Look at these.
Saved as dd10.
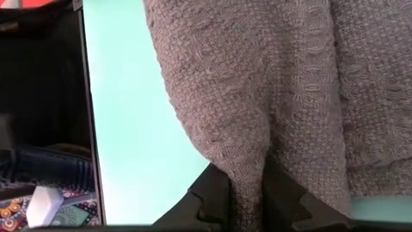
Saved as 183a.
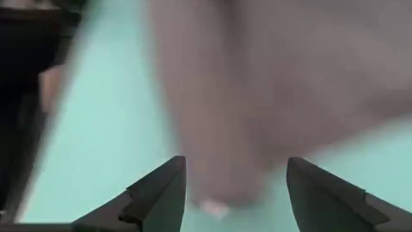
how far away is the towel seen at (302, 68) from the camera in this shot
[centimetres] about 22.5 centimetres
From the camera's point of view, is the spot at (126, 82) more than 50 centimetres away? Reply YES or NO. NO
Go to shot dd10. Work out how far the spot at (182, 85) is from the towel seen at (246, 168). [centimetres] about 3.5 centimetres
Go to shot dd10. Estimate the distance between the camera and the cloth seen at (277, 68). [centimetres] about 10.2 centimetres
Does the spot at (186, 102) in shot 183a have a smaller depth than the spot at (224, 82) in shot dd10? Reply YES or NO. NO
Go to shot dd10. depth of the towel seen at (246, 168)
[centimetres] about 8.4 centimetres
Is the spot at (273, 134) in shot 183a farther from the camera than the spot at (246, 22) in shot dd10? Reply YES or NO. YES
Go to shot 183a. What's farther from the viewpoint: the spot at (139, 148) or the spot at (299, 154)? the spot at (139, 148)
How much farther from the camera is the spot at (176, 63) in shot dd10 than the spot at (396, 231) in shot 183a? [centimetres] 4.2 centimetres
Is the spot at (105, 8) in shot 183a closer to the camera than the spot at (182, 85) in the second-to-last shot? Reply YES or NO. NO
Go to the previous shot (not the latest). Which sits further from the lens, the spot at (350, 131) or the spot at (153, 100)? the spot at (153, 100)
